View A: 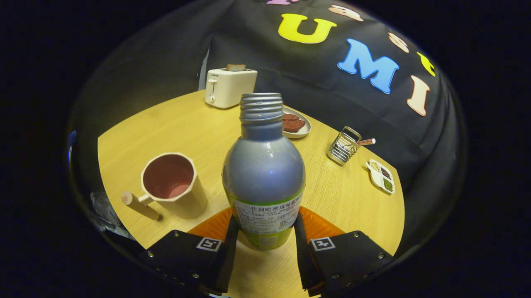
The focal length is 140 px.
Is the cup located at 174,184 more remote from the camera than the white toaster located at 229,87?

nope

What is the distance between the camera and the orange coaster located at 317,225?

9.4cm

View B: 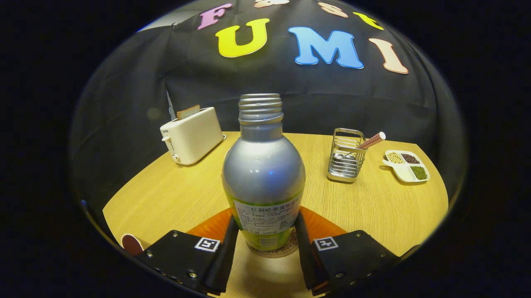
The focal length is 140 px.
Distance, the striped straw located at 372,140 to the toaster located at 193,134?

45.2cm

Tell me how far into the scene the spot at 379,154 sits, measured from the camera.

29.6cm

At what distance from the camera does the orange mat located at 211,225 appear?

9.3cm

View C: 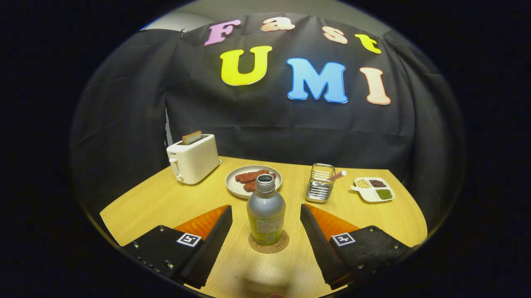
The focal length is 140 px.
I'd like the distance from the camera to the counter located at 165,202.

31.9cm

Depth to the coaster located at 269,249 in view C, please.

20.2cm

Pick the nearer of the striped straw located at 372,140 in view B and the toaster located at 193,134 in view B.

the striped straw

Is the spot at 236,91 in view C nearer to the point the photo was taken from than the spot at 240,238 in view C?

nope

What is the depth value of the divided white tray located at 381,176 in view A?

34.5cm

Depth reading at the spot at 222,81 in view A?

36.2cm

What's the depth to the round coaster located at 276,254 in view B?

13.3cm

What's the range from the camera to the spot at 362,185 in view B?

22.4cm

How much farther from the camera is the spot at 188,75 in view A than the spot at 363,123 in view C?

17.4cm

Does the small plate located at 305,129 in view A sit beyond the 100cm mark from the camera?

nope

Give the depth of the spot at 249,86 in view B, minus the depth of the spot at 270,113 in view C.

-9.3cm

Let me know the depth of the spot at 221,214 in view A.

11.8cm

